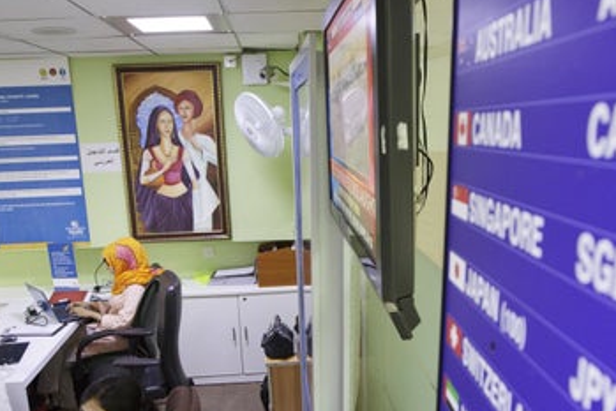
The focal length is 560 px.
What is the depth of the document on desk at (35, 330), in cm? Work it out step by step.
Edges: (2, 334), (67, 324)
Real span ≈ 40.3 cm
Span in pixels = sqrt((67 - 2)^2 + (334 - 324)^2) = 66 px
Depth = focal length * real span / span in pixels = 560 * 40.3 / 66 = 341.9 cm
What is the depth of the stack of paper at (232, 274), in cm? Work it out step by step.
Edges: (210, 278), (255, 274)
Real span ≈ 35.7 cm
Span in pixels = sqrt((255 - 210)^2 + (278 - 274)^2) = 45 px
Depth = focal length * real span / span in pixels = 560 * 35.7 / 45 = 444.3 cm
